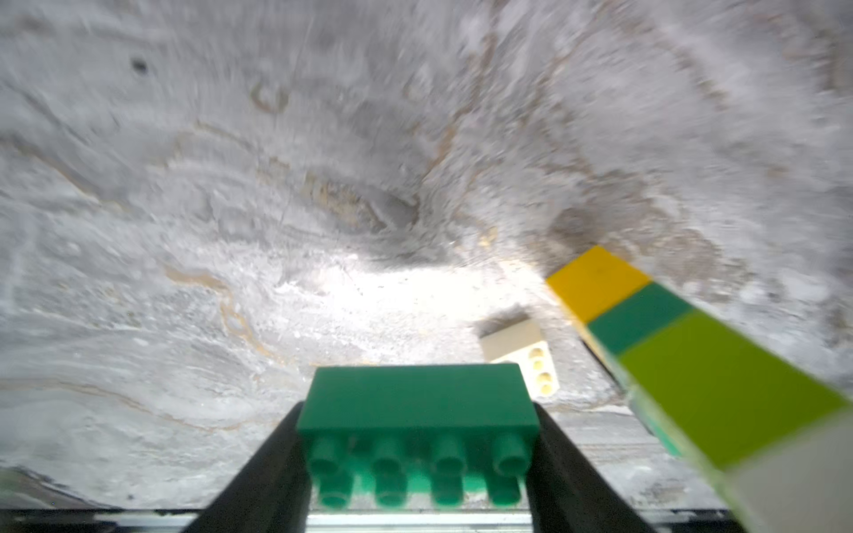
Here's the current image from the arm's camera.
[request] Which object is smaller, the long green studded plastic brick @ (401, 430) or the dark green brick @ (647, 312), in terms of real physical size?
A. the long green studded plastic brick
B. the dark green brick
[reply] B.
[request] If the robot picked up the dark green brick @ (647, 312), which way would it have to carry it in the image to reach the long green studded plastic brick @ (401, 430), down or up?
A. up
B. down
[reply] B.
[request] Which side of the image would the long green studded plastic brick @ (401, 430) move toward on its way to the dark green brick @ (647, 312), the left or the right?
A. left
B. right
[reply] B.
